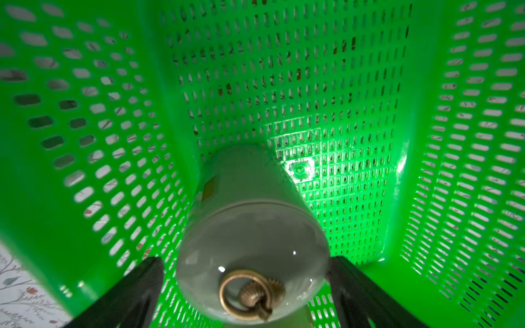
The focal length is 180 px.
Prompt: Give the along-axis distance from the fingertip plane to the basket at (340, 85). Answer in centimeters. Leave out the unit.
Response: 8.6

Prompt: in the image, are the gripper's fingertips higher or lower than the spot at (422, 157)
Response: lower

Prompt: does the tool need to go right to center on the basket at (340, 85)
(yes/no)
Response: yes

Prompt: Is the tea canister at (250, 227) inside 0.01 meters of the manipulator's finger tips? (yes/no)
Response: no

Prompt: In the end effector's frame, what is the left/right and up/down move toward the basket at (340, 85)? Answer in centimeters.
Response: 6.8 right, 7.4 up

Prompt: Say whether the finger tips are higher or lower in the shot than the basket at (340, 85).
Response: lower

